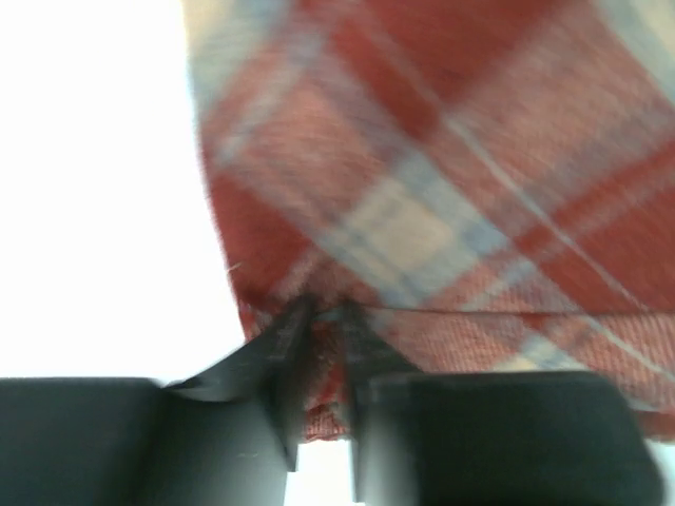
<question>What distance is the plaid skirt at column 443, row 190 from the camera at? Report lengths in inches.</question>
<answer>4.8 inches.</answer>
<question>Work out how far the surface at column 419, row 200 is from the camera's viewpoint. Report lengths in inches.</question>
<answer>4.9 inches.</answer>
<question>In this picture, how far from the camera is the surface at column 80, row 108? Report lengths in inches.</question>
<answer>5.5 inches.</answer>
